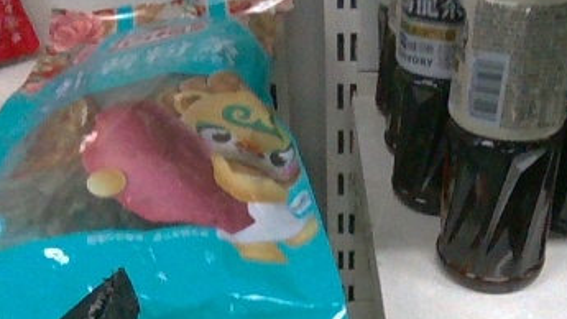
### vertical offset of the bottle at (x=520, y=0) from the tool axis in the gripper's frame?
21 mm down.

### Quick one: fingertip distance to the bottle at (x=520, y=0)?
232 mm.

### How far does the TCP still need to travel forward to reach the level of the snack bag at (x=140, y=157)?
203 mm.

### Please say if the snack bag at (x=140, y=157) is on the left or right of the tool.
Left.

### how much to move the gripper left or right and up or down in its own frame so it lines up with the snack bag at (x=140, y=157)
108 mm left / 94 mm down.

